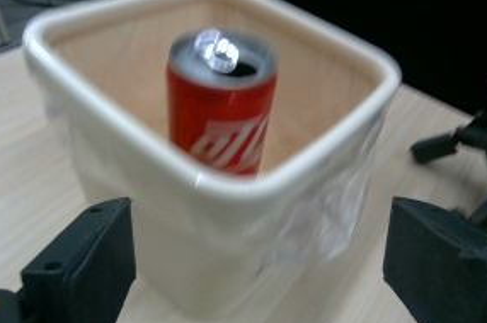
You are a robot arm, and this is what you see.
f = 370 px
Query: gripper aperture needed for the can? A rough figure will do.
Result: roughly 5 cm
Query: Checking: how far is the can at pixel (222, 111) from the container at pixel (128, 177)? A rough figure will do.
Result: Somewhere around 5 cm.
